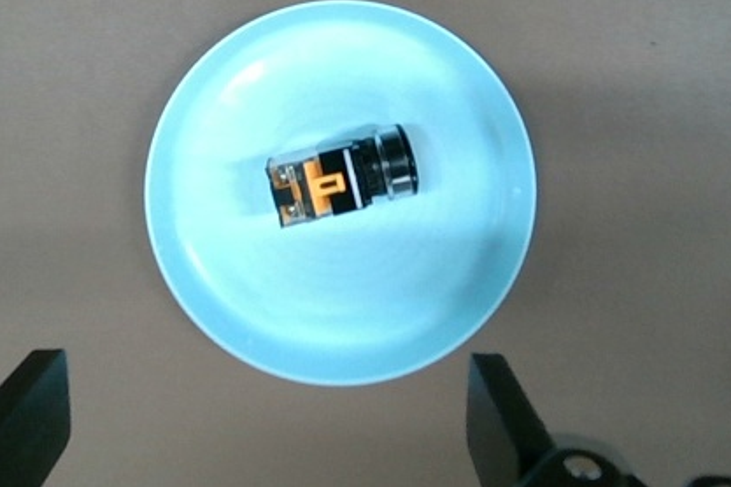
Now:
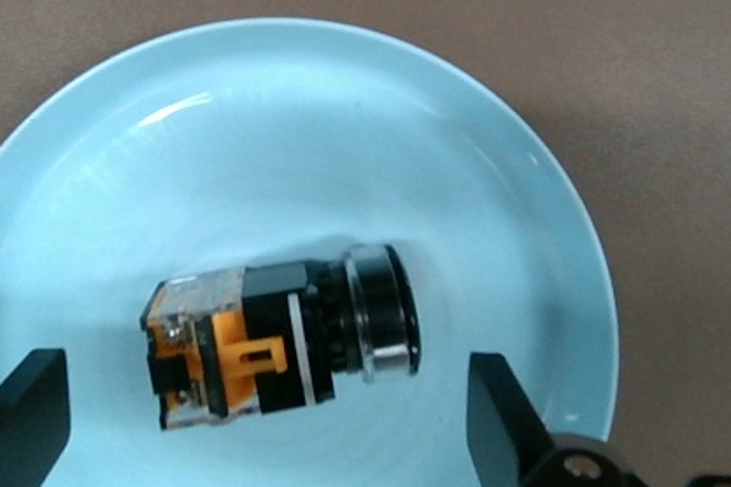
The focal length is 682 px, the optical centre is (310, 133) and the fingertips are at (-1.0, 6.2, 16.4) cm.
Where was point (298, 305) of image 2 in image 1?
[349, 155]
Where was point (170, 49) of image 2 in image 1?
[266, 24]
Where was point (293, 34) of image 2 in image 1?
[337, 9]
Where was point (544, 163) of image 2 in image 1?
[488, 77]
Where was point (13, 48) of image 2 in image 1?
[172, 31]
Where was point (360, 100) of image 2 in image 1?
[378, 45]
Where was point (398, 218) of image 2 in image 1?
[404, 111]
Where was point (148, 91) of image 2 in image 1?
[254, 49]
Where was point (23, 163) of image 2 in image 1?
[190, 94]
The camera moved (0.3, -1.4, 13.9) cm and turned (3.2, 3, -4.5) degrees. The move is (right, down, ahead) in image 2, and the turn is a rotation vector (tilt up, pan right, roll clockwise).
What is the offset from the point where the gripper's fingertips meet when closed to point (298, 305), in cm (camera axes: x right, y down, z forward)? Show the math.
Same point in image 1: (349, 155)
Lens distortion: small
Corrected for the turn = (349, 155) rotated by (-3.2, -3, 4.5) degrees = (310, 195)
Disparity in y = 195 - 305 = -110 px
Pixels from centre = 195 - 133 = 62 px
Depth = (focal length · move down - pixels from centre · move ahead) / disparity = (682 · (-1.4) - 62 · 13.9) / (-110) = (-954.8 - 861.8) / (-110) = -1816.6 / (-110) = 16.5 cm
Right of the camera = (x - centre x) · depth / focal length = (298 - 310) · 16.5 / 682 = -0.3 cm
Down from the camera = (y - centre y) · depth / focal length = (305 - 133) · 16.5 / 682 = 4.2 cm
From the fingertips = (right, down, depth) - fingertips = (-0.3, 4.2, 16.5) - (-1.0, 6.2, 16.4) = (0.7, -2.0, 0.1) cm
Would the fingertips close on that exact spot? no
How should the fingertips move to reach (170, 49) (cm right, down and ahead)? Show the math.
Same point in image 1: (266, 24)
Lens distortion: small
Corrected for the turn = (266, 24) rotated by (-3.2, -3, 4.5) degrees = (238, 58)
Disparity in x = 238 - 170 = 68 px
Pixels from centre = 238 - 310 = -72 px
Depth = (focal length · move right - pixels from centre · move ahead) / disparity = (682 · 0.3 - (-72) · 13.9) / 68 = (204.6 - (-1000.8)) / 68 = 1205.4 / 68 = 17.7 cm
Right of the camera = (x - centre x) · depth / focal length = (170 - 310) · 17.7 / 682 = -3.6 cm
Down from the camera = (y - centre y) · depth / focal length = (49 - 133) · 17.7 / 682 = -2.2 cm
From the fingertips = (right, down, depth) - fingertips = (-3.6, -2.2, 17.7) - (-1.0, 6.2, 16.4) = (-2.6, -8.4, 1.3) cm
Would the fingertips close on that exact spot? no
